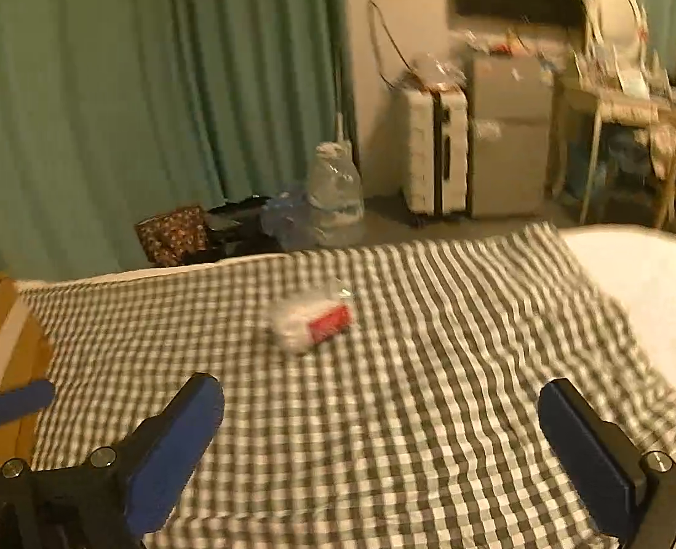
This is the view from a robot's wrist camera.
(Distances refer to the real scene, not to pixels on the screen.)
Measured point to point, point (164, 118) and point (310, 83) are 0.78 m apart.
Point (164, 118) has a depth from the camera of 1.63 m.
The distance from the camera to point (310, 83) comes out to 1.81 m.
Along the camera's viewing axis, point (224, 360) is 0.42 m out.
